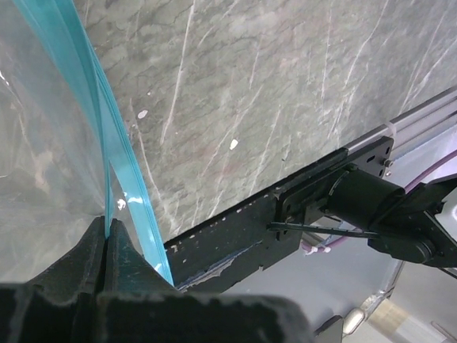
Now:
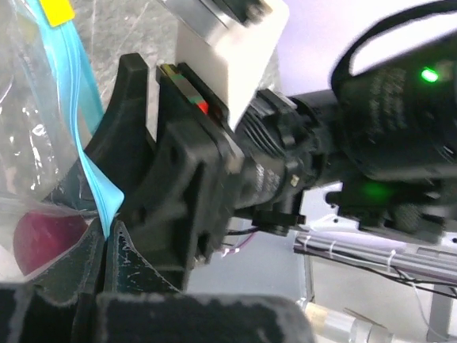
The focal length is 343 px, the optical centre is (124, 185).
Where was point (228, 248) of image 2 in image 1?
[316, 246]
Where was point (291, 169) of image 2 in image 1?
moved
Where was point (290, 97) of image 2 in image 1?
moved
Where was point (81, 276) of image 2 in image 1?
on the gripper
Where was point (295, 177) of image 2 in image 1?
moved
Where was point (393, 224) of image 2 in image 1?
moved
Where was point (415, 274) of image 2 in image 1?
out of view
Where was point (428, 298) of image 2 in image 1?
out of view
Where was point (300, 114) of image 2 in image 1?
moved
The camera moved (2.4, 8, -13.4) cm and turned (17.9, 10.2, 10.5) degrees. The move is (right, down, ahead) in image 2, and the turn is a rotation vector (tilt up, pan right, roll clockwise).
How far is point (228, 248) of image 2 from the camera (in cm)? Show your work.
Match in image 1: (316, 246)
Lens distortion: small
Without the rotation = (316, 246) rotated by (-17.9, -10.2, -10.5) degrees = (273, 323)
Parallax in y = 323 - 248 = 75 px
Pixels from centre = 323 - 185 = 138 px
Depth = (focal length * move down - pixels from centre * move ahead) / parallax = (343 * 8 - 138 * (-13.4)) / 75 = (2744 - (-1849.2)) / 75 = 4593.2 / 75 = 61.2 cm
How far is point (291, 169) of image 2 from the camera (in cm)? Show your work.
Match in image 1: it moved, so can't triangulate
Estimated depth ~ 17.2 cm
